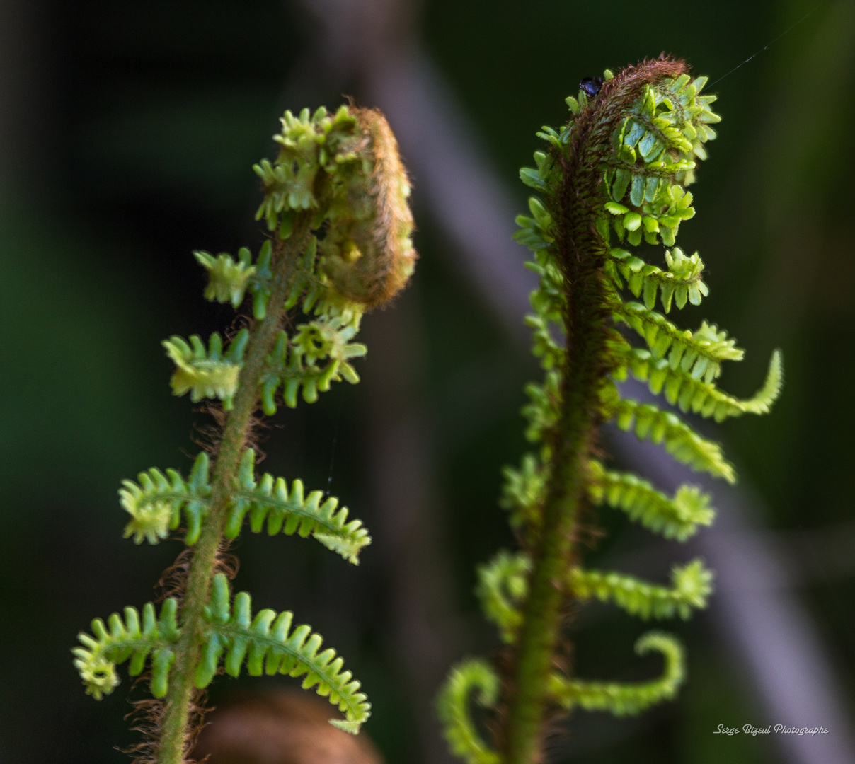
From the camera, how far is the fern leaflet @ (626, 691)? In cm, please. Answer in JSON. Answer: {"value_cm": 23.6}
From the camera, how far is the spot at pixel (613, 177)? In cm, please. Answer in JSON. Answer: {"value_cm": 17.3}
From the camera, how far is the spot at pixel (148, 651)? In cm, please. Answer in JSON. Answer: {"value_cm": 18.3}
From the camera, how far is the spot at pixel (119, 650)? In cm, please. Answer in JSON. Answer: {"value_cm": 18.2}
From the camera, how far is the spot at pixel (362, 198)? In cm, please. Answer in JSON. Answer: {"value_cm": 18.0}
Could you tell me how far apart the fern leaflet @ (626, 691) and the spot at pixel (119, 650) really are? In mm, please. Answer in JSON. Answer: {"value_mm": 103}
